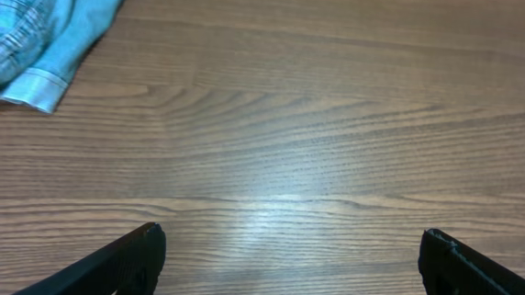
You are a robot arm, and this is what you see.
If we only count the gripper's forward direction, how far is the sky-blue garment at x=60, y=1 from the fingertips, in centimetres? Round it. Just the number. 26
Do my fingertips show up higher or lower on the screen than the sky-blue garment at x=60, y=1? lower
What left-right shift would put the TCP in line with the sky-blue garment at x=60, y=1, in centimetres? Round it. left by 24
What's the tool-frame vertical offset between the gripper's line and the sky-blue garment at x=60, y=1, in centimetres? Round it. up by 6
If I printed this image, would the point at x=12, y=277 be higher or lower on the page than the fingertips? lower
